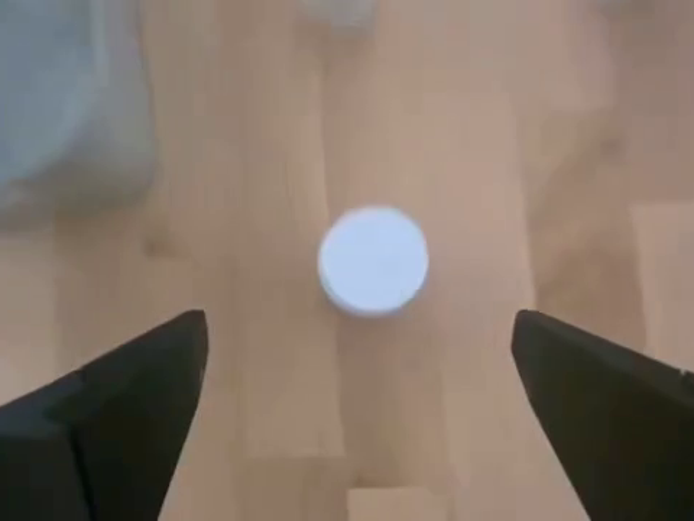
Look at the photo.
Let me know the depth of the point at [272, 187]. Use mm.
229
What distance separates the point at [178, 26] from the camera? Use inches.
9.2
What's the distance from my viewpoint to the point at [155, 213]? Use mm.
228
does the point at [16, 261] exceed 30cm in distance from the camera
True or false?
false
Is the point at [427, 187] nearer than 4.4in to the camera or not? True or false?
false
